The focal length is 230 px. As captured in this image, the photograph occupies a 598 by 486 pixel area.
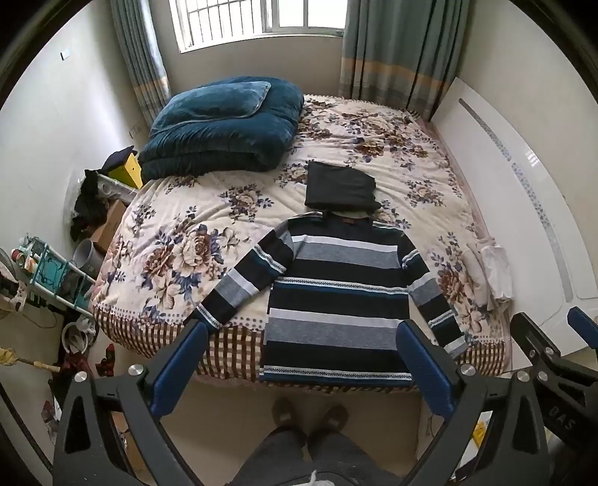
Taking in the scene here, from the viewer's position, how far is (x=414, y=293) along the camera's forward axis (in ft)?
2.633

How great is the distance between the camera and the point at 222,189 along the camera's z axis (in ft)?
3.389

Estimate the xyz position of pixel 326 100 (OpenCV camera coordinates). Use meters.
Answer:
(0.183, -1.130, 1.400)

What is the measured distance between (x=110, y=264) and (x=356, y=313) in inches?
45.90

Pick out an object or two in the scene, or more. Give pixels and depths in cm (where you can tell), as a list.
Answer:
- striped sweater [336,295]: 79.6 cm
- folded black garment [340,186]: 99.8 cm
- bulky teal quilt [221,126]: 93.0 cm
- floral bedspread [179,243]: 88.6 cm
- window [258,18]
- teal rack [56,276]

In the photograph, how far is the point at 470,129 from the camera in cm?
103.9

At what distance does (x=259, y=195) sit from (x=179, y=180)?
1.650ft

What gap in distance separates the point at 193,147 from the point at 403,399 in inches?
71.66

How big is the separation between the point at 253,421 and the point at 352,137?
1.740 metres

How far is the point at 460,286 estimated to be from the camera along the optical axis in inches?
32.28

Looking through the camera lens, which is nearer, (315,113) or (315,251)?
(315,251)

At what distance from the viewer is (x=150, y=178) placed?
43.90 inches

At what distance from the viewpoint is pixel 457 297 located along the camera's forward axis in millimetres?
796

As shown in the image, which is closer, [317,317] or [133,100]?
[317,317]

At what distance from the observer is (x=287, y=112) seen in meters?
1.066

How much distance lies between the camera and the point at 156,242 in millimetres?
891

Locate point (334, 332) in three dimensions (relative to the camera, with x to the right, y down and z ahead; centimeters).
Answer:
(11.1, 26.3, 73.0)
